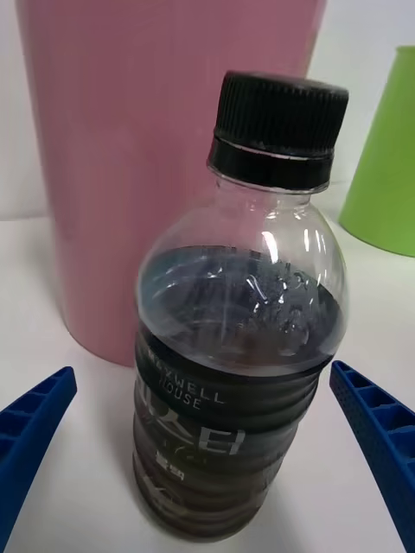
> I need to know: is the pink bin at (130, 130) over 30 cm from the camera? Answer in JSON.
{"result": false}
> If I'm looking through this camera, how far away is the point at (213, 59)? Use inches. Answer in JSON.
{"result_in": 5.2}
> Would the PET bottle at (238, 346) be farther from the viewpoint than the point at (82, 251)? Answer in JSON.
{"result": false}
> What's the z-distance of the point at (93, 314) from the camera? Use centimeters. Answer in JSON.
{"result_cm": 21.8}
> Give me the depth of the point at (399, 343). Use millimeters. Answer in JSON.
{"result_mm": 291}
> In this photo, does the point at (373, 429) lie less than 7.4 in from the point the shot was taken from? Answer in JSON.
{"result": true}
